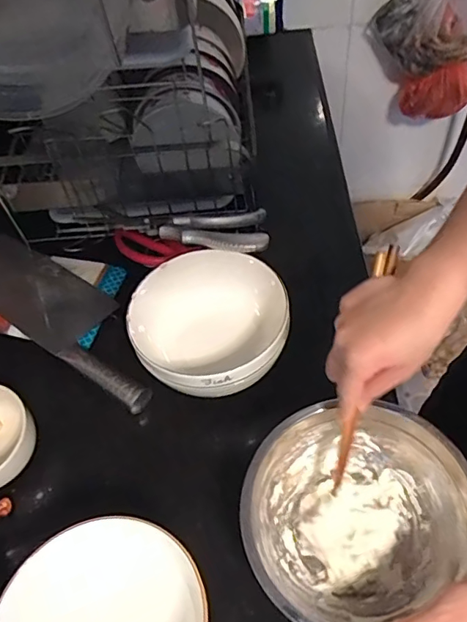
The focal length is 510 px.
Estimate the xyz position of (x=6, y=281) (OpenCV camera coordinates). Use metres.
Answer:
(-0.267, -0.033, 0.622)

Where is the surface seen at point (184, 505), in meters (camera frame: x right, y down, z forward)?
(-0.048, 0.192, 0.492)

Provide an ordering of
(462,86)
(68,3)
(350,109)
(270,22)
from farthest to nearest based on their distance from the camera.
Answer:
(350,109) > (462,86) > (270,22) > (68,3)

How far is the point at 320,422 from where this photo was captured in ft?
1.506

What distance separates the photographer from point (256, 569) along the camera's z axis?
0.386 m

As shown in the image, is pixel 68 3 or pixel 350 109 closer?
pixel 68 3

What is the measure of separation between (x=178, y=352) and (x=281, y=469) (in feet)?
0.542

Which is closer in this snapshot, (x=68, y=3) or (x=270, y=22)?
(x=68, y=3)

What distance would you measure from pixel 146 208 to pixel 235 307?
0.629 ft

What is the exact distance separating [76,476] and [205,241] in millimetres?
272

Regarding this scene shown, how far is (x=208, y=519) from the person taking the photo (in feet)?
1.592

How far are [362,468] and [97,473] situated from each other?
26.2 centimetres

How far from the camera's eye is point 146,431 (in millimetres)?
525

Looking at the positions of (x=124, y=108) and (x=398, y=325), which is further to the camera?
(x=124, y=108)

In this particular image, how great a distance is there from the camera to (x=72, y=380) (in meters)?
0.566

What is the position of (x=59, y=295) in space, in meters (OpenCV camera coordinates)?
(-0.210, -0.017, 0.630)

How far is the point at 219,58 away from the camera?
643 mm

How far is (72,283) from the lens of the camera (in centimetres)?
64.1

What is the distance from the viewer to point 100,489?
19.46 inches

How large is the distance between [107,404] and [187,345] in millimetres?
107

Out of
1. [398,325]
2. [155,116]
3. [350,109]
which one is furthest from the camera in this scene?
[350,109]

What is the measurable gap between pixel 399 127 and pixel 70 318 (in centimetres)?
88.9

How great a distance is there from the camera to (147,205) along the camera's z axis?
0.645 meters
